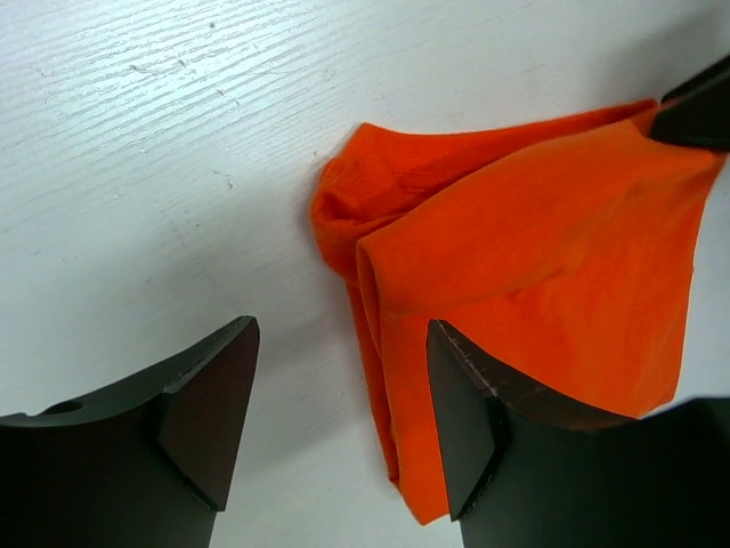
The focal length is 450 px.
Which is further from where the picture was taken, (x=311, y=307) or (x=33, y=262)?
(x=311, y=307)

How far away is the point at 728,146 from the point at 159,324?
281 mm

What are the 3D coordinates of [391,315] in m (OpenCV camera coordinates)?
(0.015, 0.016, 0.194)

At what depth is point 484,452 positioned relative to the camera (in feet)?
0.266

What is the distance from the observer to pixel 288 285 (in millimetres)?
220

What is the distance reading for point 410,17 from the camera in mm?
204

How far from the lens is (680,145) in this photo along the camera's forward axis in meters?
0.218

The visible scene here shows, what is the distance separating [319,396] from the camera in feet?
0.797

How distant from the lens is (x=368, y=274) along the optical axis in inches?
7.31

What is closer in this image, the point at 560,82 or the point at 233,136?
the point at 233,136

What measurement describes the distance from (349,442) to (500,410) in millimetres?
198

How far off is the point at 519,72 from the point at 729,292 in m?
0.245

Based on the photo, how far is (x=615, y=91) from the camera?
0.818 ft

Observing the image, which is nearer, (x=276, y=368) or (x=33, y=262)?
(x=33, y=262)

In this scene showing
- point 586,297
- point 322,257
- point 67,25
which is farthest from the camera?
point 586,297

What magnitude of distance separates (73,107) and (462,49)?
0.173m

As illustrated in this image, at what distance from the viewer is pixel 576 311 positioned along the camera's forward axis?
257 mm

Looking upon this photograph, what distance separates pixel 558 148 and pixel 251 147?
0.140 meters

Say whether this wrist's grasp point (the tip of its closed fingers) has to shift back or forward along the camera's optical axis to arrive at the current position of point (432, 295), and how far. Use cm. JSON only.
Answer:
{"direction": "forward", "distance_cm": 3.6}

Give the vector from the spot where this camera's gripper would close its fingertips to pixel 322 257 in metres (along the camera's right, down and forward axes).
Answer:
(-0.011, -0.027, 0.070)

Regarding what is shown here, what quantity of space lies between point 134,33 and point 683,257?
0.328 metres

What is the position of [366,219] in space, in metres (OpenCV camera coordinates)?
(0.005, -0.027, 0.211)

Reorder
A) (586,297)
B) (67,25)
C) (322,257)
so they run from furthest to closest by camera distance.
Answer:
1. (586,297)
2. (322,257)
3. (67,25)

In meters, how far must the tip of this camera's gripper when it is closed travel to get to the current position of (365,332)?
0.082

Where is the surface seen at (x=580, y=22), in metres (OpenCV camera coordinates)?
(0.117, -0.133, 0.231)

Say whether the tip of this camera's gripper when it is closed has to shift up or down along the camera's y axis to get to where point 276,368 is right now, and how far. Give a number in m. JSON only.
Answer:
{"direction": "down", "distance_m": 0.029}

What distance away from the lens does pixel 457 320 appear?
22.3 cm
